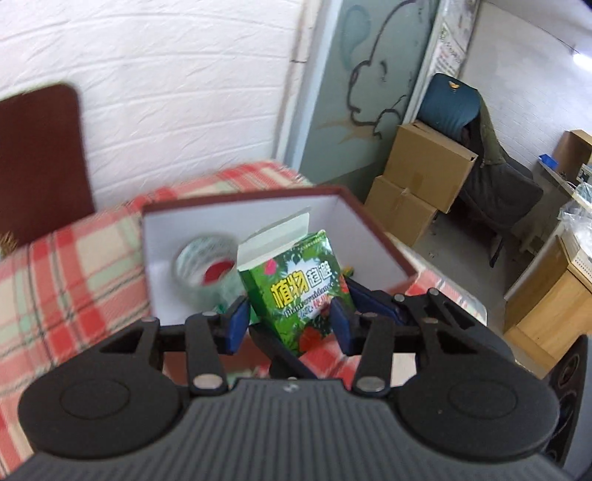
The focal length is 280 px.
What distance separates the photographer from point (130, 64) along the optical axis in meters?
0.31

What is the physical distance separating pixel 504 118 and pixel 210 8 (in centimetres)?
223.3

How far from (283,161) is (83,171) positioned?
514 mm

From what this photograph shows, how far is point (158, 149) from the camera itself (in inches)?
17.62

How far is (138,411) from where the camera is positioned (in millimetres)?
46

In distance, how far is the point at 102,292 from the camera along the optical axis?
27.9 centimetres

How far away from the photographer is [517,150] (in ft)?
5.03

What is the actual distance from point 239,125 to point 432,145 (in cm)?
83.2

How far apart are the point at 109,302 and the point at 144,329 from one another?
257 millimetres

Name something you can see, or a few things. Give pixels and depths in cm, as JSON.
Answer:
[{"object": "green printed carton", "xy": [301, 292], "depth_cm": 13.6}]

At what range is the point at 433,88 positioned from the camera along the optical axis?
1107 millimetres

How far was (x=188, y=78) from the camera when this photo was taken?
0.40 metres

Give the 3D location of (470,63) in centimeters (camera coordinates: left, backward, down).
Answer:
(-142.7, -147.0, -136.8)

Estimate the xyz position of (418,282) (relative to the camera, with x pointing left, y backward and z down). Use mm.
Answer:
(-205, -398, 69)

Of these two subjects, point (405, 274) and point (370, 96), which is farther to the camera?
point (370, 96)

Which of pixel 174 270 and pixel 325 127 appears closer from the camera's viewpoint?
pixel 174 270

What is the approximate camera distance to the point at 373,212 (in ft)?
4.02

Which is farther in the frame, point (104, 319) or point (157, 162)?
point (157, 162)
